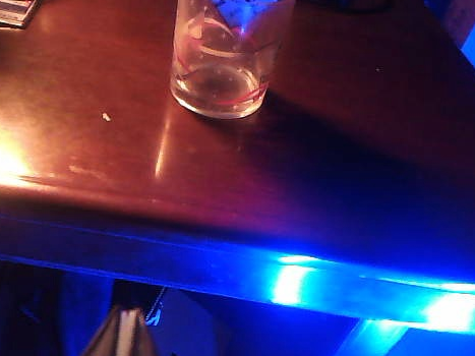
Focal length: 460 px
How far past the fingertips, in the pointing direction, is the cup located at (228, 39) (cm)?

22.7

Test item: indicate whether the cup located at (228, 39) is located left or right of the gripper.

right

